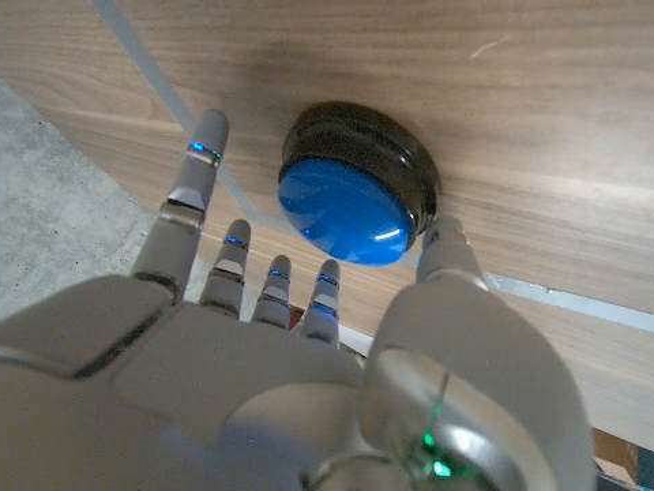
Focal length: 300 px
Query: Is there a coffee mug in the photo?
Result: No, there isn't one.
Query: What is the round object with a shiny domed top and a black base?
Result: It is a large blue push button.
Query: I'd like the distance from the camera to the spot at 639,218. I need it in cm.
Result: 12.0 cm, roughly.
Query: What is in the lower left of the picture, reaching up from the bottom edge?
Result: It is a grey robotic hand with jointed fingers.
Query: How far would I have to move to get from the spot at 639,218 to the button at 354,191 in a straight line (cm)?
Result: About 11.3 cm, straight-line.
